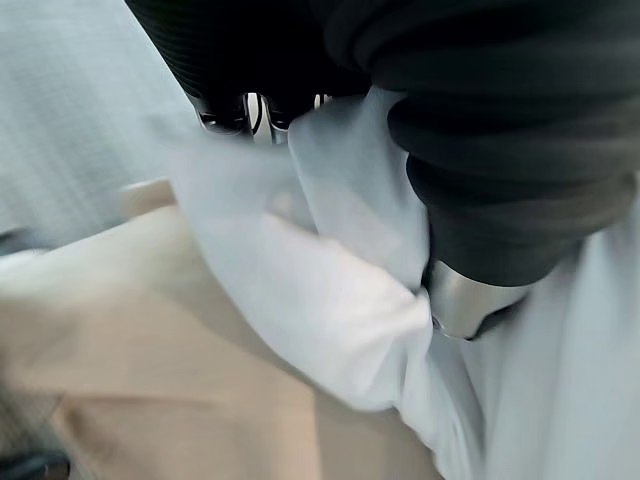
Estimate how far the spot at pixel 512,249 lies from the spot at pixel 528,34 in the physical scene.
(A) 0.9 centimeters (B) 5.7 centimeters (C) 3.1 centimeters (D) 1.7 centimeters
(B) 5.7 centimeters
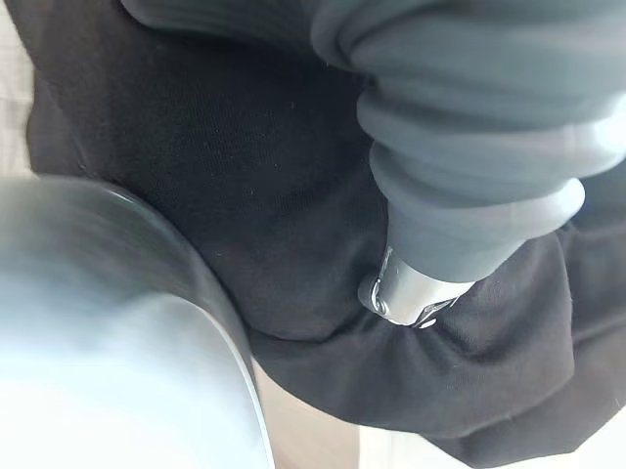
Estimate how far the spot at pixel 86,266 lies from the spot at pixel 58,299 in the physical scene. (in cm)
1.3 centimeters
